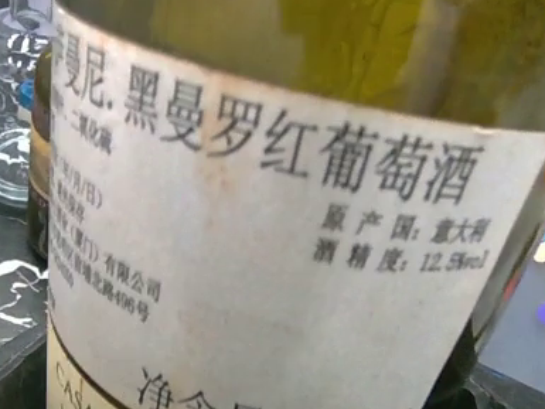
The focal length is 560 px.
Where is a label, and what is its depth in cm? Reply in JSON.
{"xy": [275, 255], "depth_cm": 6.1}
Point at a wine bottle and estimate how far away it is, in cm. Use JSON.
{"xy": [33, 205], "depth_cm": 44.4}
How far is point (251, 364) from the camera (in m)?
0.068
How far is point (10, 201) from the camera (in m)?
0.505
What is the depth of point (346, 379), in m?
0.069
